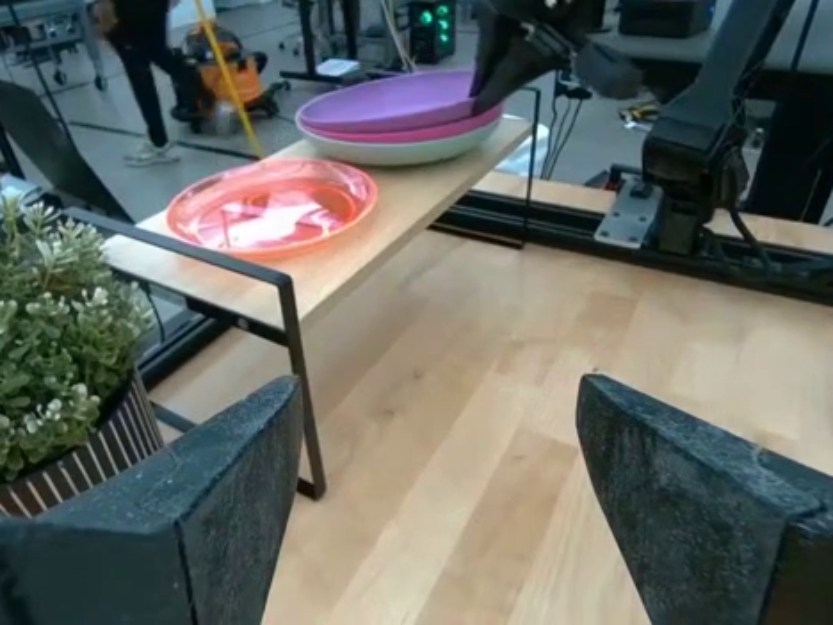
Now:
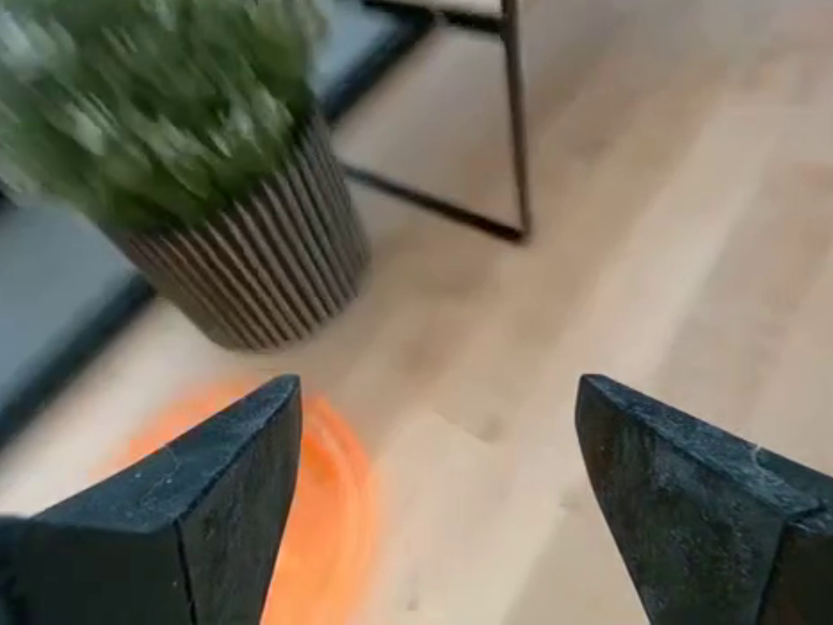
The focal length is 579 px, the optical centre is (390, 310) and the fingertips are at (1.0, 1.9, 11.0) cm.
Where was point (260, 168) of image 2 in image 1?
[64, 441]
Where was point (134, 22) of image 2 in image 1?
out of view
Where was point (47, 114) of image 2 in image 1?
out of view
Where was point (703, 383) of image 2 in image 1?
out of view
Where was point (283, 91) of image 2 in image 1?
[100, 374]
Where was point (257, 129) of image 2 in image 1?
[65, 410]
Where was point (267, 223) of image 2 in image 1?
[67, 484]
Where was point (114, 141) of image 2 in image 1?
out of view
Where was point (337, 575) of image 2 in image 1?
out of view
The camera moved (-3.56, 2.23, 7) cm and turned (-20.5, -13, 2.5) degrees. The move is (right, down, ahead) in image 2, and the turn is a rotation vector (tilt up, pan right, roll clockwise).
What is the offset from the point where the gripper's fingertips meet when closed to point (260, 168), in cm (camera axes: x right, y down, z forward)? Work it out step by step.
Match in image 1: (64, 441)
Lens distortion: small
Corrected for the turn = (64, 441) rotated by (20.5, 13, -2.5) degrees = (226, 238)
Disparity in y = 238 - 168 = 70 px
Pixels from centre = 238 - 310 = -72 px
Depth = (focal length * move down - pixels from centre * move ahead) / disparity = (579 * 2.23 - (-72) * 7) / 70 = (1291.17 - (-504)) / 70 = 1795.17 / 70 = 25.6 cm
Right of the camera = (x - centre x) * depth / focal length = (260 - 390) * 25.6 / 579 = -5.7 cm
Down from the camera = (y - centre y) * depth / focal length = (168 - 310) * 25.6 / 579 = -6.3 cm
From the fingertips = (right, down, depth) - fingertips = (-5.7, -6.3, 25.6) - (1.0, 1.9, 11.0) = (-6.7, -8.2, 14.6) cm
Is that point where the fingertips would close? no
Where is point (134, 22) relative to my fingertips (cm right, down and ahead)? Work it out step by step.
Match in image 1: out of view, so can't triangulate
Estimated depth ~ 20.2 cm
Right of the camera ~ -9.0 cm
Down from the camera ~ -10.2 cm
From the fingertips = (right, down, depth) - fingertips = (-9.0, -10.2, 20.2) - (1.0, 1.9, 11.0) = (-10.0, -12.1, 9.2) cm
Is that point where the fingertips would close? no
